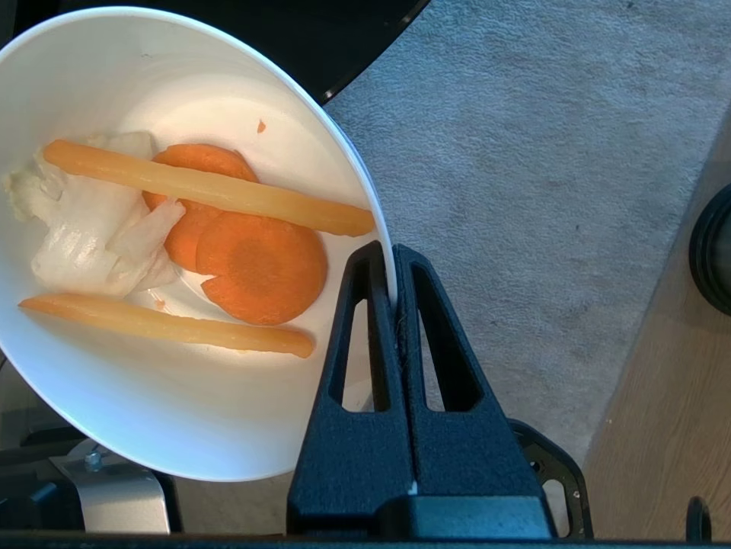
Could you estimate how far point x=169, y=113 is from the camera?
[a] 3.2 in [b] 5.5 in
b
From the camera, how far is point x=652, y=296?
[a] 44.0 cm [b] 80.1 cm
b
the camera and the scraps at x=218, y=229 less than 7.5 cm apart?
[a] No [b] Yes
a
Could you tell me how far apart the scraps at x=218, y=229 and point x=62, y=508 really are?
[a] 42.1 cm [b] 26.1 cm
b
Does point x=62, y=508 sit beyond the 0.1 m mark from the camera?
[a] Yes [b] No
a
